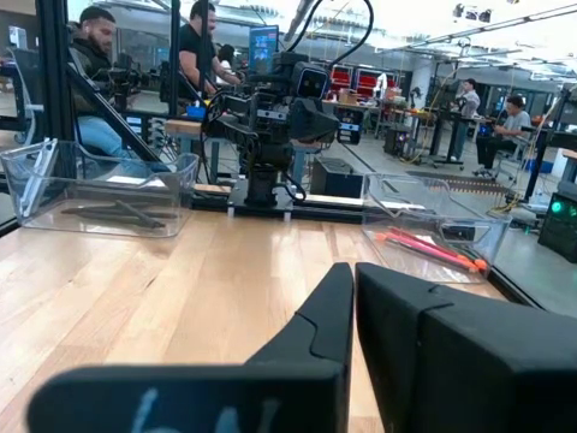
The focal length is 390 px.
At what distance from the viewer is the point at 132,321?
412 millimetres

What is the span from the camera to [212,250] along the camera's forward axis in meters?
0.591

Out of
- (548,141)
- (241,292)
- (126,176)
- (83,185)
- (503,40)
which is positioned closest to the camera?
(241,292)

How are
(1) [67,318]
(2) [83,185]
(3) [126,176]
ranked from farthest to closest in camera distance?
(3) [126,176] → (2) [83,185] → (1) [67,318]

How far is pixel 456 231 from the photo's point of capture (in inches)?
24.34

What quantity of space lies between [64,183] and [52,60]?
0.717 feet

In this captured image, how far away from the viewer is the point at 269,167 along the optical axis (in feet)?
2.447

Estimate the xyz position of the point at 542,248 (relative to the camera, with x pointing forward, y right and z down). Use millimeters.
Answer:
(3097, 2126, 267)

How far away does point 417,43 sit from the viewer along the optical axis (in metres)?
4.516

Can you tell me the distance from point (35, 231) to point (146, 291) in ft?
0.819

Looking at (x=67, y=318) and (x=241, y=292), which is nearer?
(x=67, y=318)

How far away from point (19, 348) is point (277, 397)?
16.35 inches

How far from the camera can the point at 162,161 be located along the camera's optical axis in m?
0.734

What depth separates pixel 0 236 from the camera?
0.587 meters

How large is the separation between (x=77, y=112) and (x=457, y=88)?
4566mm

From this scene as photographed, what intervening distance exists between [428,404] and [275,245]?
570mm

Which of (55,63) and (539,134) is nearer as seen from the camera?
(55,63)

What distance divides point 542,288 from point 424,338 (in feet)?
9.390

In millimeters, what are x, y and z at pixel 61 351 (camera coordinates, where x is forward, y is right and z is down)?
(361, -200, 120)

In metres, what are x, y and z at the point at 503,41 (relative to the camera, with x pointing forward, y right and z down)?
(4.381, 2.519, -2.055)

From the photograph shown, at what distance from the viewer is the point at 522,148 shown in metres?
4.328

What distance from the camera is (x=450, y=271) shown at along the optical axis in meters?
0.598

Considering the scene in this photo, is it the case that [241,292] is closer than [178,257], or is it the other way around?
[241,292]
